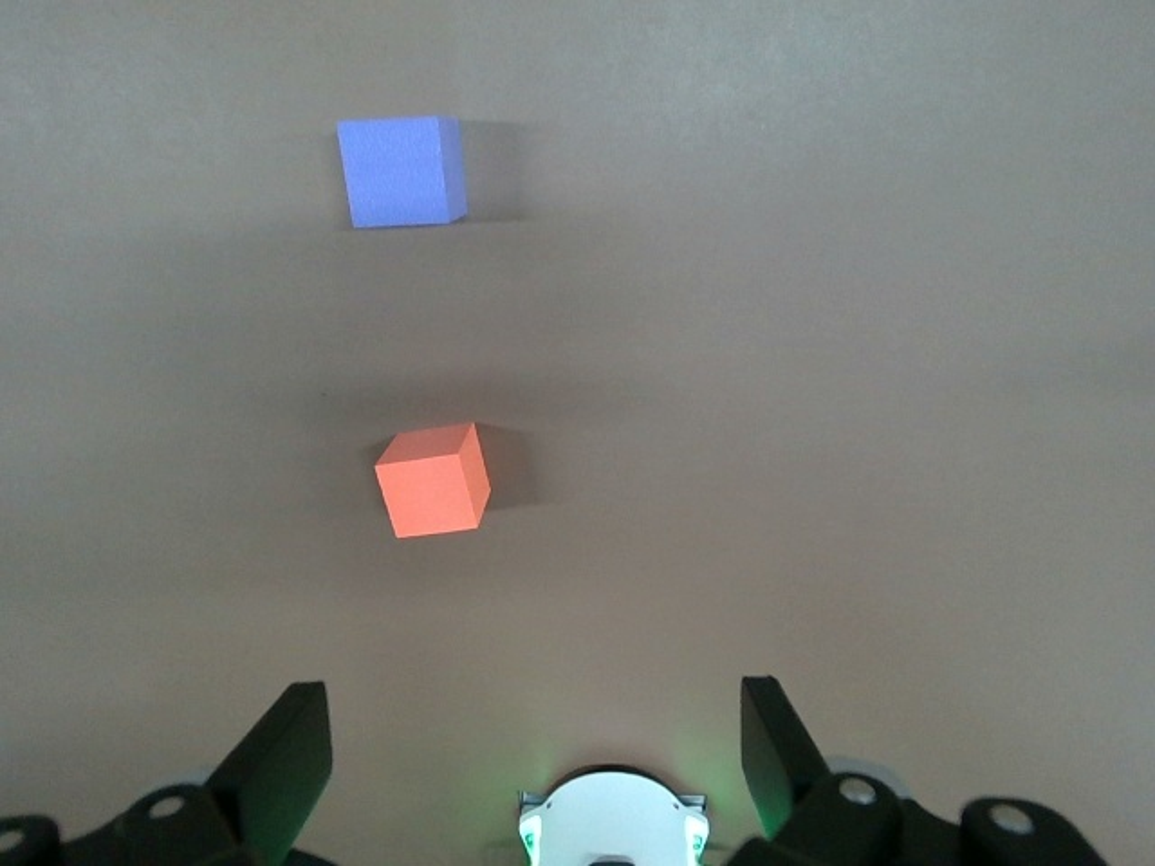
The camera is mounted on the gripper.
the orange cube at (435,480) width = 3 inches
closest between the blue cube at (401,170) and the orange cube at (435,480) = the blue cube
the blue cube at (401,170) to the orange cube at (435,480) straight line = 8 inches
